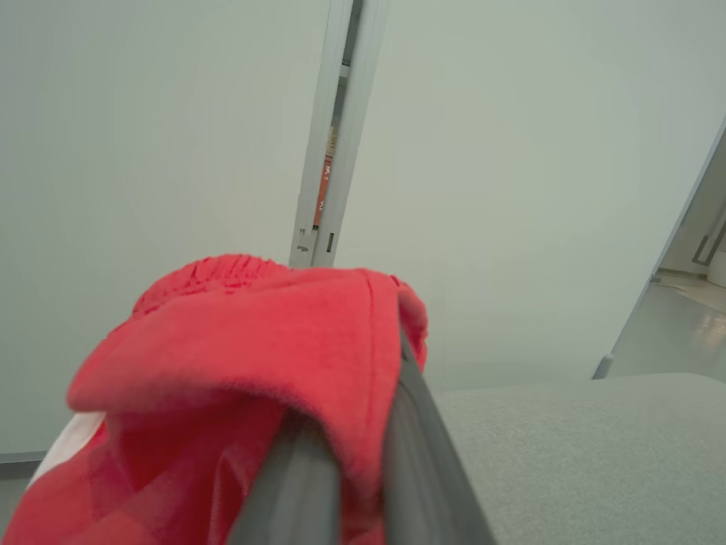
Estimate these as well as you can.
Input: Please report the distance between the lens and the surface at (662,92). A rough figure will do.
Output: About 79 centimeters
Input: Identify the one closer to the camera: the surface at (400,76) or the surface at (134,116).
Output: The surface at (134,116)
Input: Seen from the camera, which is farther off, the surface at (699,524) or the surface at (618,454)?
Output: The surface at (618,454)
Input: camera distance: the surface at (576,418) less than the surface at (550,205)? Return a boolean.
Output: True
